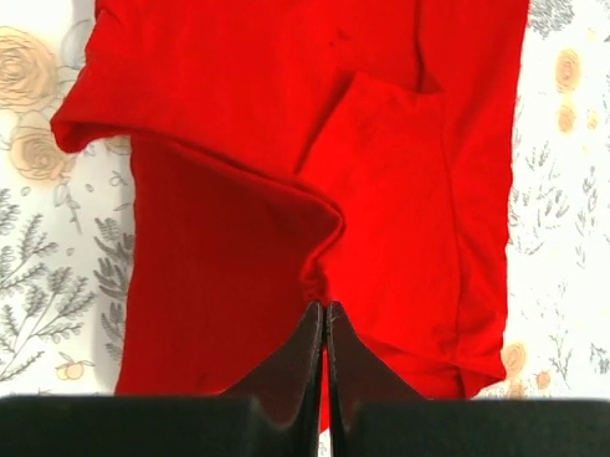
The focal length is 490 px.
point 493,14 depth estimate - 0.365 m
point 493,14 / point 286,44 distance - 0.173 m
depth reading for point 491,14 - 0.364 m
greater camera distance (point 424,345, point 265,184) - point 424,345
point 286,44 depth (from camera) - 0.302 m
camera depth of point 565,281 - 0.455 m
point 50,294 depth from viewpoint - 0.267 m
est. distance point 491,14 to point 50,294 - 0.354 m
